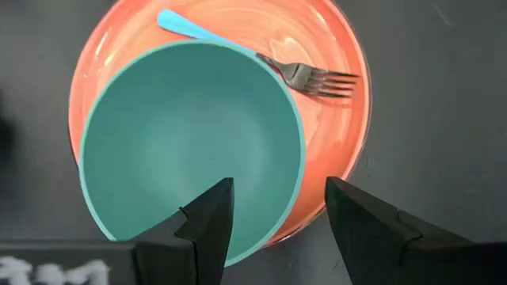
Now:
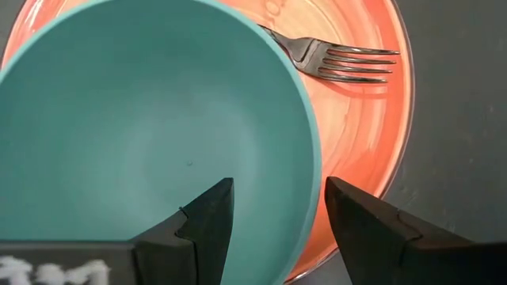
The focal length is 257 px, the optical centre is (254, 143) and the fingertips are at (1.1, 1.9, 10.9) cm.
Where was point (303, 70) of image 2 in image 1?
[292, 86]
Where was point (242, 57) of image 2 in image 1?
[249, 81]
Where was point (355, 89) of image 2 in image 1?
[329, 101]
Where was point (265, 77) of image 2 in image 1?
[264, 94]
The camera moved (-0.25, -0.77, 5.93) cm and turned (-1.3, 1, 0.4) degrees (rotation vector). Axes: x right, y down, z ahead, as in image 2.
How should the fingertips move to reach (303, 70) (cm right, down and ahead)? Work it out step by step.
Same point in image 1: (292, 86)
Lens distortion: small
With the camera's turn undone = (292, 86) rotated by (1.3, -1, -0.4) degrees = (287, 80)
Shift in x = 287 - 303 = -16 px
Pixels from centre = 287 - 254 = 33 px
Depth = (focal length · move right - pixels from centre · move ahead) / shift = (257 · (-0.25) - 33 · 5.93) / (-16) = (-64.25 - 195.69) / (-16) = -259.94 / (-16) = 16.2 cm
Right of the camera = (x - centre x) · depth / focal length = (303 - 254) · 16.2 / 257 = 3.1 cm
Down from the camera = (y - centre y) · depth / focal length = (70 - 143) · 16.2 / 257 = -4.6 cm
From the fingertips = (right, down, depth) - fingertips = (3.1, -4.6, 16.2) - (1.1, 1.9, 10.9) = (2.0, -6.5, 5.3) cm
Between the fingers? no
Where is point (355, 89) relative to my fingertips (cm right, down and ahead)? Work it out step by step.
Same point in image 1: (329, 101)
Lens distortion: small
With the camera's turn undone = (329, 101) rotated by (1.3, -1, -0.4) degrees = (324, 95)
Shift in x = 324 - 355 = -31 px
Pixels from centre = 324 - 254 = 70 px
Depth = (focal length · move right - pixels from centre · move ahead) / shift = (257 · (-0.25) - 70 · 5.93) / (-31) = (-64.25 - 415.1) / (-31) = -479.35 / (-31) = 15.5 cm
Right of the camera = (x - centre x) · depth / focal length = (355 - 254) · 15.5 / 257 = 6.1 cm
Down from the camera = (y - centre y) · depth / focal length = (89 - 143) · 15.5 / 257 = -3.3 cm
From the fingertips = (right, down, depth) - fingertips = (6.1, -3.3, 15.5) - (1.1, 1.9, 10.9) = (5.0, -5.2, 4.6) cm
Between the fingers? no
